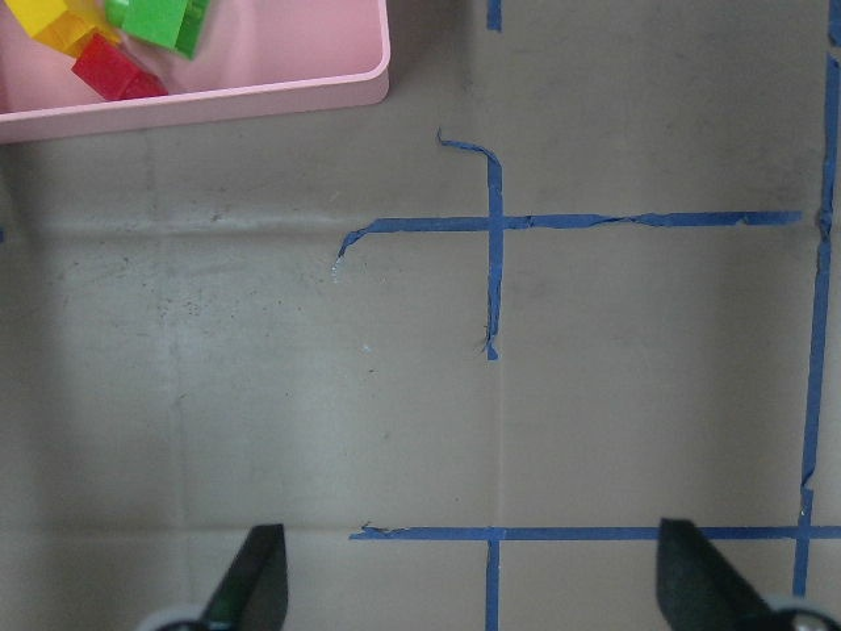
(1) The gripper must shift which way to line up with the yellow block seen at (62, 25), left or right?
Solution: left
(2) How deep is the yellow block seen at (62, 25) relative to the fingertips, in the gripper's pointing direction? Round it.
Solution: approximately 10 inches
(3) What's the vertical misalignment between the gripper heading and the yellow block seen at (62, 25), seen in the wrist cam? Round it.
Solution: up 9 inches
